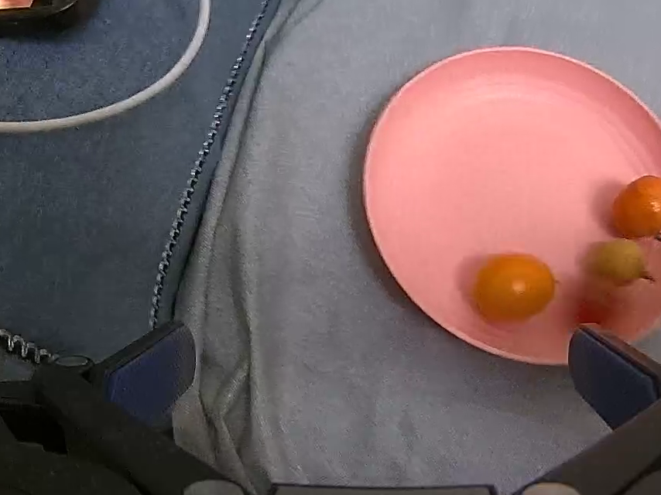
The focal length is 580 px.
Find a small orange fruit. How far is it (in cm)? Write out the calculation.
Position in the image: (515, 288)
Opposite edges: (514, 254), (514, 320)
Size in pixels = 320 - 254 = 66 px
Actual size ≈ 3.4 cm
Distance = focal length × actual size / size in pixels = 580 × 3.4 / 66 = 29.9 cm
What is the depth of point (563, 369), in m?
0.287
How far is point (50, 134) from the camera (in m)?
0.187
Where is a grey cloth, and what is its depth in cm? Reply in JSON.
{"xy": [325, 379], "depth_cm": 28.0}
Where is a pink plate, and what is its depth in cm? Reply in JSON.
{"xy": [498, 151], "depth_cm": 34.4}
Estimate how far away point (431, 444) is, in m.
0.269
